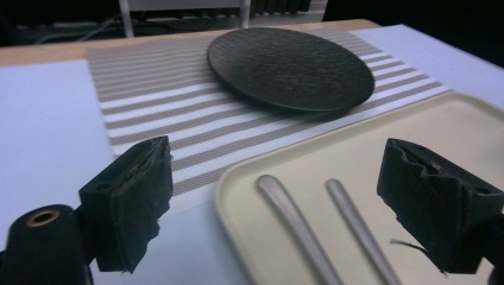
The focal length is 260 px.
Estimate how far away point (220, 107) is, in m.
0.274
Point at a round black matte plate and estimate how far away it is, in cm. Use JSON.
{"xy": [282, 67], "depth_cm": 33.9}
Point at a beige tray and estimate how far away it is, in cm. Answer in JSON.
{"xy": [451, 122], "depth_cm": 30.5}
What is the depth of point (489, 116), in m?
0.325
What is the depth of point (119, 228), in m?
0.065
